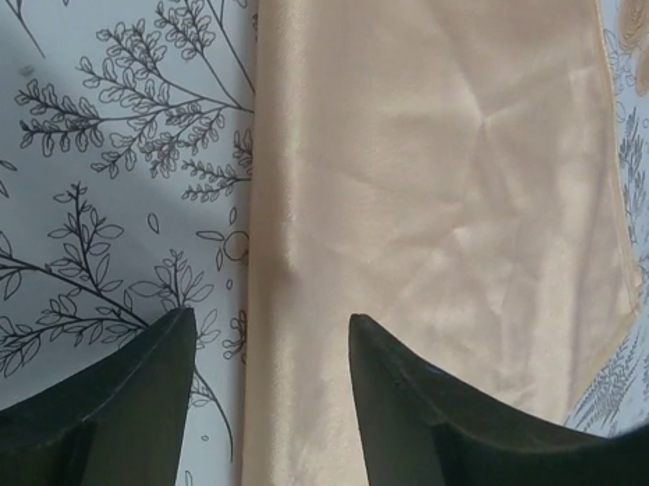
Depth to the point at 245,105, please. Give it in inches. 5.7 inches
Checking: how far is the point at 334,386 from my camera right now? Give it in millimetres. 207 millimetres
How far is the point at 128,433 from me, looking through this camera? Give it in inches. 3.2 inches
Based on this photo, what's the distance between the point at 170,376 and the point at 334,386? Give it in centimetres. 10.4 centimetres
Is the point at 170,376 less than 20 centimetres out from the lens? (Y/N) Y
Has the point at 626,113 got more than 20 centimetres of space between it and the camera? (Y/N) Y
